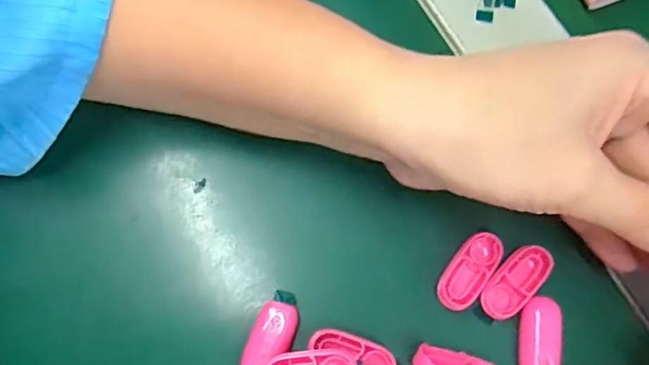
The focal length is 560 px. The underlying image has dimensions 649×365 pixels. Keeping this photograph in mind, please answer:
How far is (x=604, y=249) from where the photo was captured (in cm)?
21.5

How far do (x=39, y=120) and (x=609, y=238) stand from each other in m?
0.221

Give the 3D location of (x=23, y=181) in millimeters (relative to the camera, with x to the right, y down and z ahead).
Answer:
(-133, 0, 246)

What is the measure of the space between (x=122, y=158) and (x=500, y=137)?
6.75 inches

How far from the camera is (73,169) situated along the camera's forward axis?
0.252 meters

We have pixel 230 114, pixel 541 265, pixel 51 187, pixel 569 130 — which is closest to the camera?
pixel 569 130

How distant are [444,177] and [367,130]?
0.095 feet

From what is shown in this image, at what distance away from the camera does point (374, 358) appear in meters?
0.215

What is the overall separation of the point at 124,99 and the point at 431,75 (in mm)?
121

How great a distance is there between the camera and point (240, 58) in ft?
0.588

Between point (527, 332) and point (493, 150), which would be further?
point (527, 332)

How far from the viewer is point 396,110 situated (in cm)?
17.4

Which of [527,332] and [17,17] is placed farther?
[527,332]

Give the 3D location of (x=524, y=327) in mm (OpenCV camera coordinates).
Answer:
(79, 57, 221)

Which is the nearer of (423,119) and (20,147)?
(423,119)

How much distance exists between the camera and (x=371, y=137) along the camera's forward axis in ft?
0.598

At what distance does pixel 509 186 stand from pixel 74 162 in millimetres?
187

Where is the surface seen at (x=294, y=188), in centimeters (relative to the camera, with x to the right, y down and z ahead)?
(-1.5, 0.3, 27.7)

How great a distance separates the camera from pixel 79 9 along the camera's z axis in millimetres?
182

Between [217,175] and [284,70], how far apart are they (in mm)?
104

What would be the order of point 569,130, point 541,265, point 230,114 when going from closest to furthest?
1. point 569,130
2. point 230,114
3. point 541,265

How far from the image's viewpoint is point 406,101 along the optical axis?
0.174 m

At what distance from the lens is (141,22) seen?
183 millimetres
